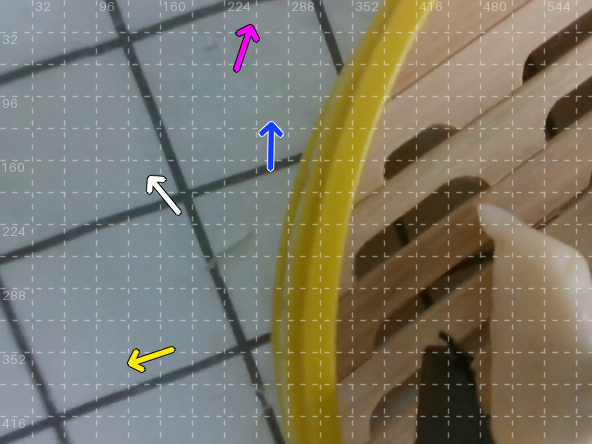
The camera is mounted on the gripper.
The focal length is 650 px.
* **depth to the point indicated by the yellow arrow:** 162 millimeters
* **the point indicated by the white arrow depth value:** 165 millimeters
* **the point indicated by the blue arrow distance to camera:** 166 millimeters
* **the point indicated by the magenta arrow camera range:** 166 millimeters
